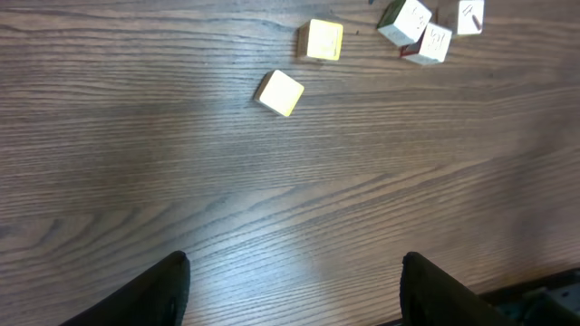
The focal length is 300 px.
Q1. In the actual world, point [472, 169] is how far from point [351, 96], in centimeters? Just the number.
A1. 19.3

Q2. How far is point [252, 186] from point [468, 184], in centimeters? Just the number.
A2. 27.1

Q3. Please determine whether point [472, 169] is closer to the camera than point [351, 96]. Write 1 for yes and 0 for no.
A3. 0

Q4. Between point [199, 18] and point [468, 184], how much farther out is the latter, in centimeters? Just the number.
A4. 12.2

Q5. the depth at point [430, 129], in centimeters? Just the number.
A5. 33.3

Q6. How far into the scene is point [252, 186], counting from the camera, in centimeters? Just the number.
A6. 29.1

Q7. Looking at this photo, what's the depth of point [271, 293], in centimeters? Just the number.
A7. 32.5

